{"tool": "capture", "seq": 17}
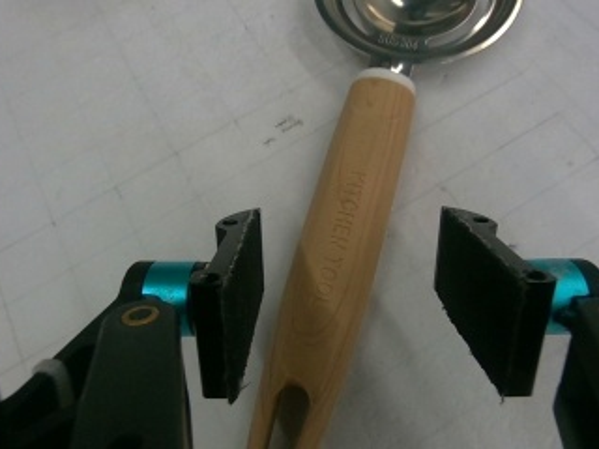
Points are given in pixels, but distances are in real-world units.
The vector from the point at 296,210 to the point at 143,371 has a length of 86 millimeters.
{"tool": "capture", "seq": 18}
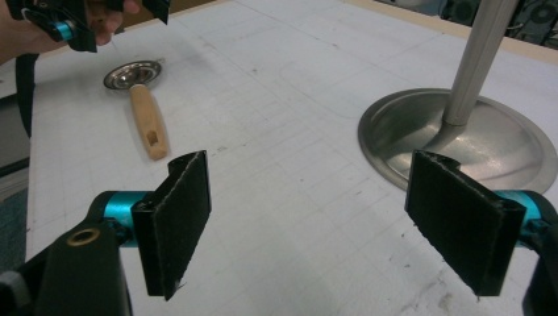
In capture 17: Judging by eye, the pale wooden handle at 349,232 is 110 millimeters from the camera.
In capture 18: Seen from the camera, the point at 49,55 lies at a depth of 484 millimeters.
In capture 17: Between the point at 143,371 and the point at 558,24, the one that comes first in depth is the point at 143,371.
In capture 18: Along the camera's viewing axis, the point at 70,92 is 379 millimeters out.
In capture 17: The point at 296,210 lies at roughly 133 millimeters from the camera.
